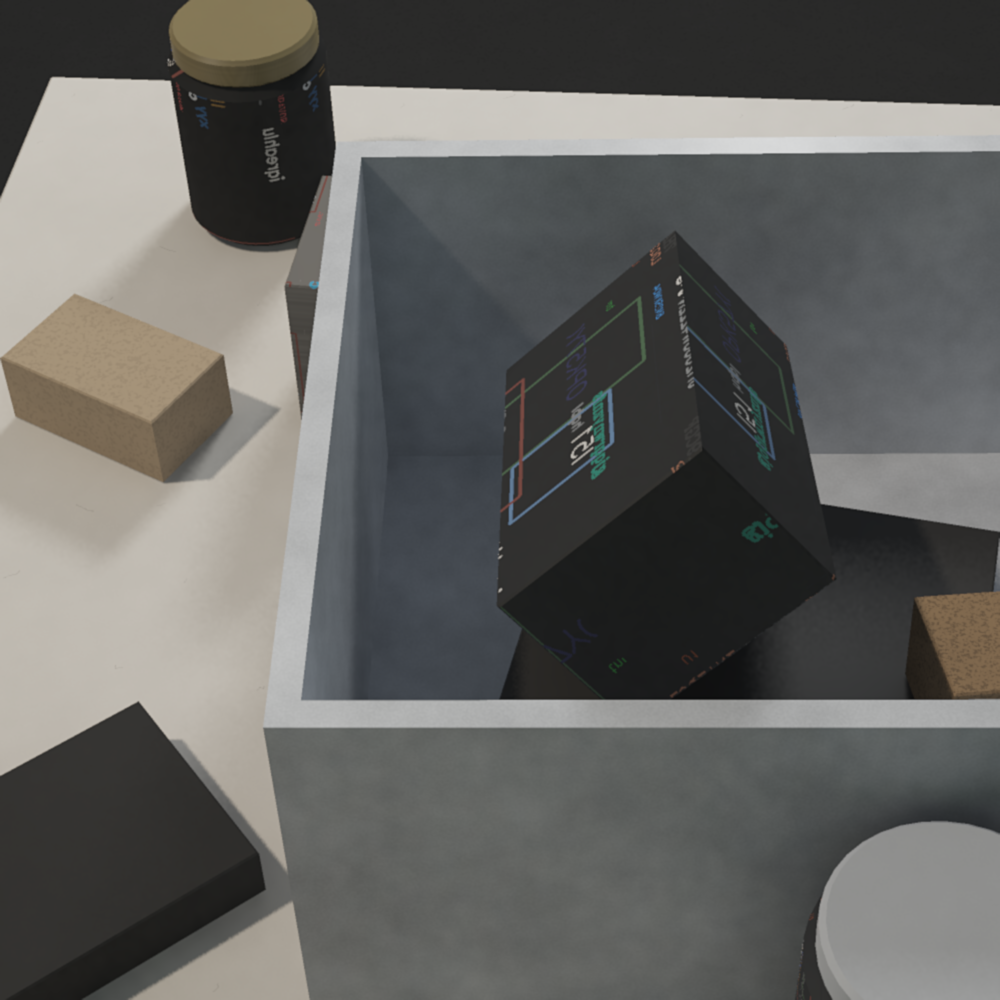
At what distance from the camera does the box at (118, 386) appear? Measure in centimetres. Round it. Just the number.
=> 94
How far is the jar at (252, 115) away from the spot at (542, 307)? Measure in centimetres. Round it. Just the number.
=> 21
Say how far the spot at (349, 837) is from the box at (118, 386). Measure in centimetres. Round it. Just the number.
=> 34
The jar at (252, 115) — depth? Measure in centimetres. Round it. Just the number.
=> 101
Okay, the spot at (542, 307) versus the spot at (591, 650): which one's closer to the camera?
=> spot at (591, 650)
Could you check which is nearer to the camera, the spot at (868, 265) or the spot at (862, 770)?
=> spot at (862, 770)
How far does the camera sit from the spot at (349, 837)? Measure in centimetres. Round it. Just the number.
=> 68
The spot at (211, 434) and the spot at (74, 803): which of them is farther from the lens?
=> spot at (211, 434)
